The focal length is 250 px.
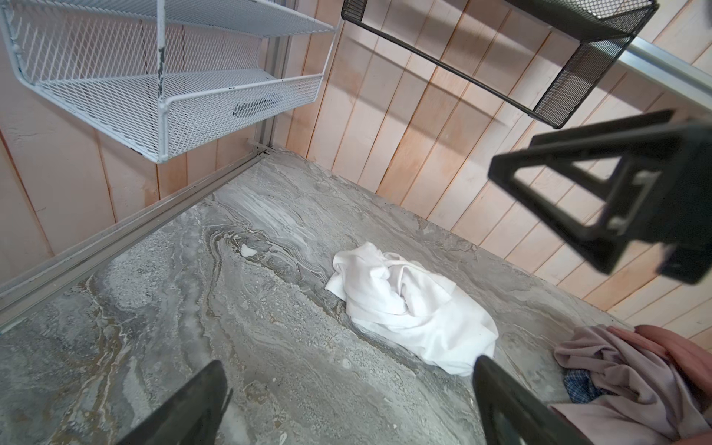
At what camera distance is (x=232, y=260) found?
306 millimetres

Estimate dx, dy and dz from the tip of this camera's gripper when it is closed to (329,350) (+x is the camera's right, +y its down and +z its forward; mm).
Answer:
(-21, 74, 178)

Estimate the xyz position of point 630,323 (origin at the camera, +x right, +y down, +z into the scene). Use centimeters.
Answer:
(68.5, 21.7, 60.7)

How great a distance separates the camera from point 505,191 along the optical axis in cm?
15.6

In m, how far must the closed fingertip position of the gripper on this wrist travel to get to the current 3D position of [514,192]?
0.14

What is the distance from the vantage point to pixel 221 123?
0.800 feet

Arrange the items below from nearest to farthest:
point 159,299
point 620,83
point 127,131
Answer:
1. point 127,131
2. point 159,299
3. point 620,83

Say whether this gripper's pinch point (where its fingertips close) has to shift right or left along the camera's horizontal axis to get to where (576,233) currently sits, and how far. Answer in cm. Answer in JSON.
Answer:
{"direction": "right", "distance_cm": 11.9}

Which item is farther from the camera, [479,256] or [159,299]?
[479,256]

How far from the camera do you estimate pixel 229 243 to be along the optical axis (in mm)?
322

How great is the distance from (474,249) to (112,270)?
596mm

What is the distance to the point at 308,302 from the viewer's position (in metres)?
0.30

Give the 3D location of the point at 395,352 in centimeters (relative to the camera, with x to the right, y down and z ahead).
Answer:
(5.5, 14.0, 30.2)

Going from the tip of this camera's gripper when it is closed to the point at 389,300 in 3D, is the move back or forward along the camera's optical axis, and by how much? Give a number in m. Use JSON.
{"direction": "forward", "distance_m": 0.181}

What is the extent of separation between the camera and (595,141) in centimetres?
11.7

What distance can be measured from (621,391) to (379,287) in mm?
343

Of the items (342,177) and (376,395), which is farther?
(342,177)

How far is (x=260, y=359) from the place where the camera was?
24.0 centimetres

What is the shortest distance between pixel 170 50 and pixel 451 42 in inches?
16.60

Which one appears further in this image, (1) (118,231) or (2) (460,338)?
(1) (118,231)

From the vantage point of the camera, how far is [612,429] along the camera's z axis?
0.926 feet

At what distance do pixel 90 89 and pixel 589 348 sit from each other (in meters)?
0.65

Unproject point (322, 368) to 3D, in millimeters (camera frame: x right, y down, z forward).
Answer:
(-28, 134, 256)

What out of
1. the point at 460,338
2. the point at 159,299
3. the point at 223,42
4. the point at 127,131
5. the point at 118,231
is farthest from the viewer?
the point at 223,42

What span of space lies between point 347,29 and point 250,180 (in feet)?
1.03

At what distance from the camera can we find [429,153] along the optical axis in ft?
1.73

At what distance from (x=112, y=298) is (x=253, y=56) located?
0.38m
